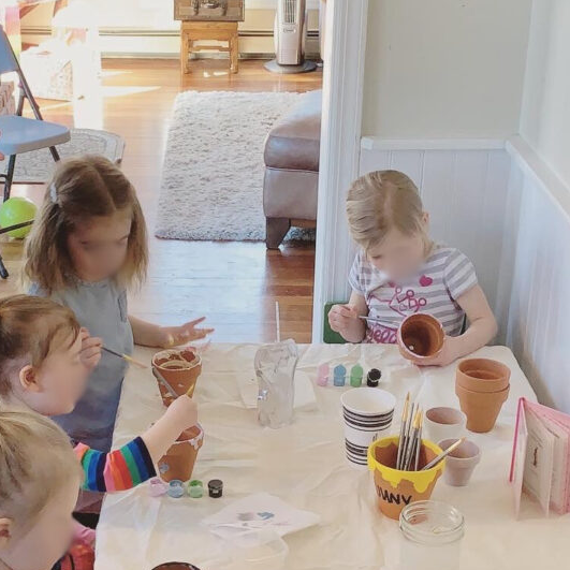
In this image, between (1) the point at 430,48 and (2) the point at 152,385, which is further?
(1) the point at 430,48

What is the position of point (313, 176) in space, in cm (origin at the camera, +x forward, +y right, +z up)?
(424, 11, 42)

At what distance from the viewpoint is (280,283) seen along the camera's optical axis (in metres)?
4.10

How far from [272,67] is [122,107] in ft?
4.29

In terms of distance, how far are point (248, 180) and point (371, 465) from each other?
3562mm

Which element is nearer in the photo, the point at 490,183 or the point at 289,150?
the point at 490,183

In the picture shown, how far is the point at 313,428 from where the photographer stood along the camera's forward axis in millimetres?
1917

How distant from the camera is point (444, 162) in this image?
2.68 metres

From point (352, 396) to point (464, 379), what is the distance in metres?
0.20

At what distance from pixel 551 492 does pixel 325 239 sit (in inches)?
48.8

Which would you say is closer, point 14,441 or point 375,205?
point 14,441

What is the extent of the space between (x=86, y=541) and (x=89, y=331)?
43 cm

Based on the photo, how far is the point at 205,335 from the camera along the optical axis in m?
2.25

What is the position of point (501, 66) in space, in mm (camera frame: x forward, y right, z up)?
(2613, 513, 518)

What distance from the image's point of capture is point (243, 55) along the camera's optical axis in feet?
24.4

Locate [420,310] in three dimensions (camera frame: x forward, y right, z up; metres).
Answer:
(2.36, 0.29, -0.06)

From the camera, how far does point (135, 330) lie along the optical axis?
7.46ft

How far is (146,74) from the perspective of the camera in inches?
276

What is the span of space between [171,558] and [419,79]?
1.46 metres

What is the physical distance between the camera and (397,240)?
2.24 meters

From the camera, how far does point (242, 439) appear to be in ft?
6.17

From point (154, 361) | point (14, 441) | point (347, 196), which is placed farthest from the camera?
point (347, 196)

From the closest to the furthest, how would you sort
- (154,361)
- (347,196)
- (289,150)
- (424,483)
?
(424,483)
(154,361)
(347,196)
(289,150)
